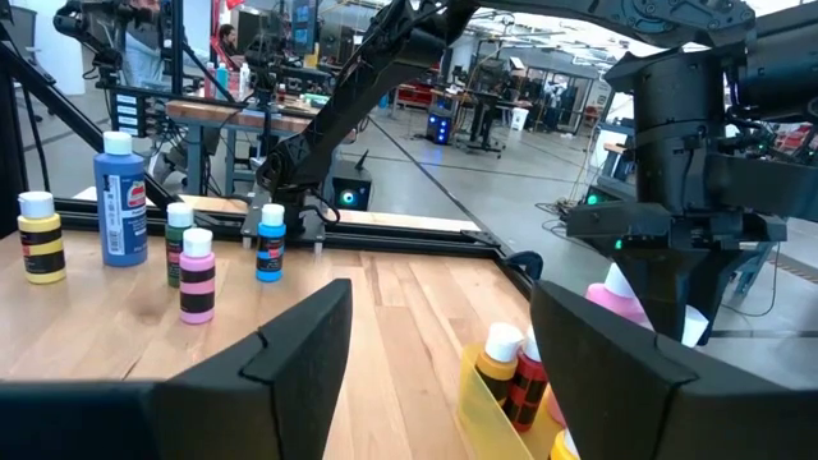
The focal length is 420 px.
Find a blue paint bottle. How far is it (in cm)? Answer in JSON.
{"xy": [118, 165], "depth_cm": 47.6}
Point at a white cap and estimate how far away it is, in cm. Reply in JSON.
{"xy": [504, 339], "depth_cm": 34.2}
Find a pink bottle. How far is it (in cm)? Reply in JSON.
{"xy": [197, 260], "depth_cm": 41.9}
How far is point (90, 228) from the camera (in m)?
0.590
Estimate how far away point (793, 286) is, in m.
3.418
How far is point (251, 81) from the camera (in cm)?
206.6
